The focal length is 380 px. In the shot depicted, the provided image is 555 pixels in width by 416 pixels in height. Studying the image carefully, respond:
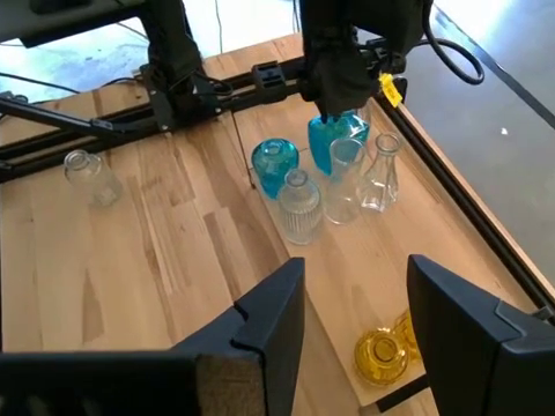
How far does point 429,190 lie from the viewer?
640 mm

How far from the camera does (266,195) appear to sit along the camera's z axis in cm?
61.2

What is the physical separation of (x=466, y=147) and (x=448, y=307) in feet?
6.340

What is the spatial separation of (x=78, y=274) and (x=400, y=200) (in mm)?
537

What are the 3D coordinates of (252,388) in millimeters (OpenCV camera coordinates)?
(-3, 26, 55)

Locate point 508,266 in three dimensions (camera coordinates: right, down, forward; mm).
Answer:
(363, 92, 549)

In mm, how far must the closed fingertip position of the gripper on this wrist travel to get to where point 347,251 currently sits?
452

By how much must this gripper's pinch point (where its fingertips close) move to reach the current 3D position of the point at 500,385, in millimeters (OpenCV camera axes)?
(12, 10, -51)

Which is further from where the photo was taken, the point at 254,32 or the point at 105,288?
the point at 254,32

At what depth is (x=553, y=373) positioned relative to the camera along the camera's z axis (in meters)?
0.044

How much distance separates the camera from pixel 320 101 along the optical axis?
17.55 inches

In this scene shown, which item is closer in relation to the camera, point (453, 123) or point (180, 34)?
point (180, 34)

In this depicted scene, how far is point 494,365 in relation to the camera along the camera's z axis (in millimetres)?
57

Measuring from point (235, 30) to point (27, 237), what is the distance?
214.5 centimetres

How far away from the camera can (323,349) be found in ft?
1.710

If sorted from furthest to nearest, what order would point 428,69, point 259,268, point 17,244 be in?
1. point 428,69
2. point 17,244
3. point 259,268

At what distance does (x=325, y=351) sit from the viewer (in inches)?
20.43

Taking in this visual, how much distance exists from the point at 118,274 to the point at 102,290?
0.032 meters

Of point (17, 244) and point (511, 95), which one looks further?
point (511, 95)

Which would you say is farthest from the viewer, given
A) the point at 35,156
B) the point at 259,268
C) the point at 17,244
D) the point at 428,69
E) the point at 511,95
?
the point at 428,69

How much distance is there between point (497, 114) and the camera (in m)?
1.845

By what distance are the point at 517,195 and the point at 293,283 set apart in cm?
184.5

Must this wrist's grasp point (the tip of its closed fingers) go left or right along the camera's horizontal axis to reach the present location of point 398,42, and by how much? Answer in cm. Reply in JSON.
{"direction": "right", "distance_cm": 9.0}

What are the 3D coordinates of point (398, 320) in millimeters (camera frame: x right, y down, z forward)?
(162, 150, 484)

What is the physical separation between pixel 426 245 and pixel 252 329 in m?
0.576

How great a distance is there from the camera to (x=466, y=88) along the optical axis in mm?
1971

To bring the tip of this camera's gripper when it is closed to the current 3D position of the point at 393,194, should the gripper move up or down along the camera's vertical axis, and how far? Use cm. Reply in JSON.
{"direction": "up", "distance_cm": 3.9}
